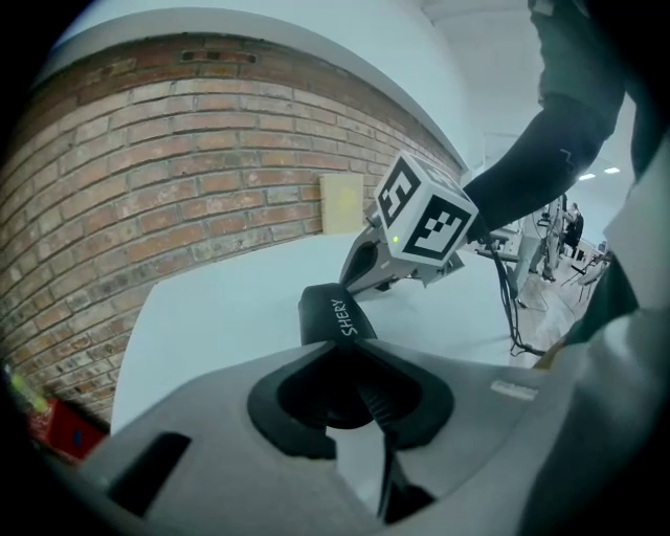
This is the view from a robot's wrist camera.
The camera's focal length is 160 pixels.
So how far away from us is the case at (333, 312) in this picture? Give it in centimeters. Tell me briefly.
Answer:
From the lens, the case at (333, 312) is about 14.3 cm away.
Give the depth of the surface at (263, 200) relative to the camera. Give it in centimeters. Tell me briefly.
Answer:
The surface at (263, 200) appears at a camera distance of 43.6 cm.
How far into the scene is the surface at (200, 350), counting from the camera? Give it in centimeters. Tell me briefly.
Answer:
Measured from the camera, the surface at (200, 350) is 15.3 cm away.
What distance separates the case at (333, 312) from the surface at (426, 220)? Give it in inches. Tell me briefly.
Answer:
The case at (333, 312) and the surface at (426, 220) sit about 4.4 in from each other.
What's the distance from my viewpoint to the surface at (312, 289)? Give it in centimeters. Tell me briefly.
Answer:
The camera sees the surface at (312, 289) at a depth of 17.9 cm.
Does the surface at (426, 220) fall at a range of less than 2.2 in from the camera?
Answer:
No.
